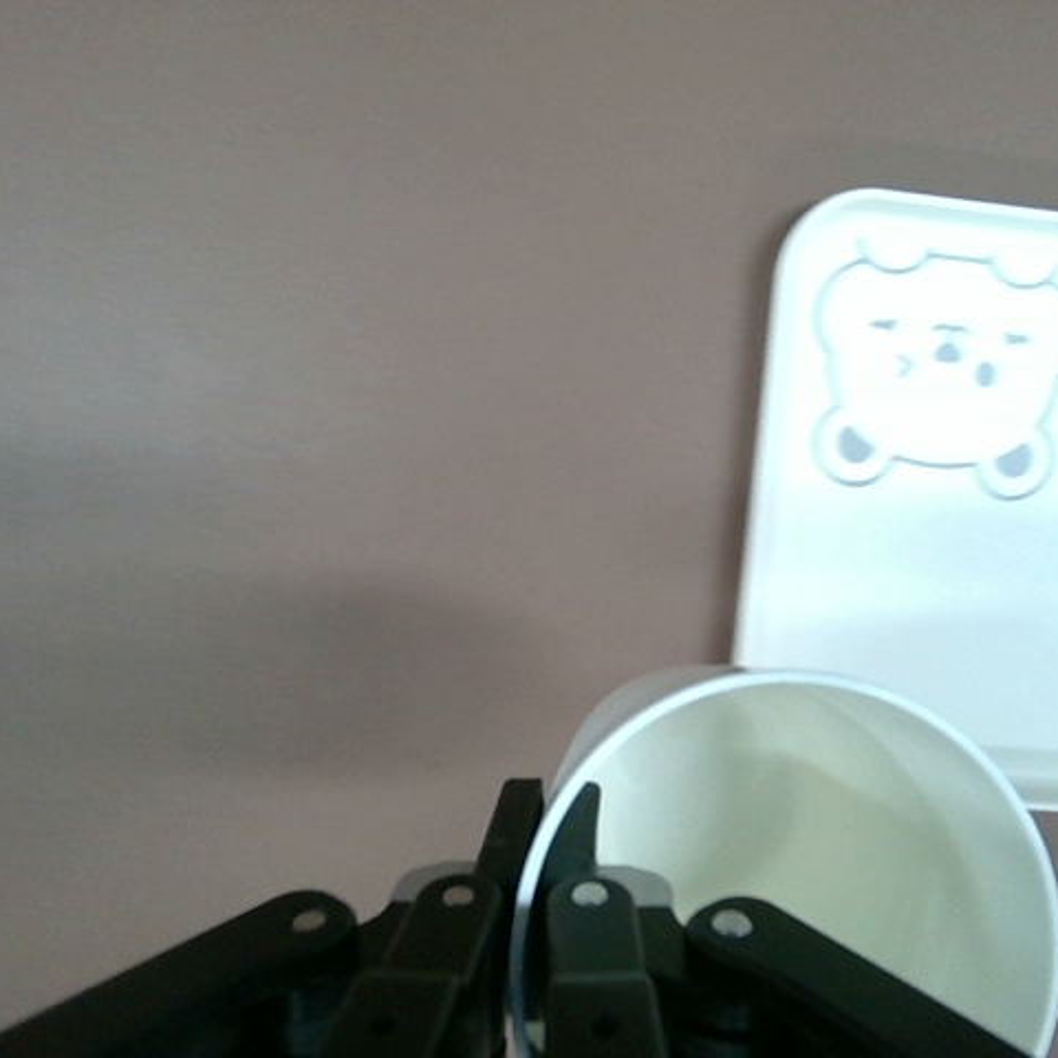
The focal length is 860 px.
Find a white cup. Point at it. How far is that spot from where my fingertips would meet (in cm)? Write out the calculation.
Where the fingertips would meet: pixel (546, 861), depth ≈ 16.4 cm
White cup: pixel (805, 792), depth ≈ 19.5 cm
Ahead = object depth - fingertip depth = 19.5 - 16.4 = 3.1 cm
Right of the fingertips ≈ 5.7 cm
Down from the fingertips ≈ -0.4 cm
Distance = √(ahead² + right² + down²) = √(3.1² + 5.7² + (-0.4)²) = 6.5 cm
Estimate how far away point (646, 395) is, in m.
0.310
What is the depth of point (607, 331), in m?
0.307
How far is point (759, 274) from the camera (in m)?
0.309
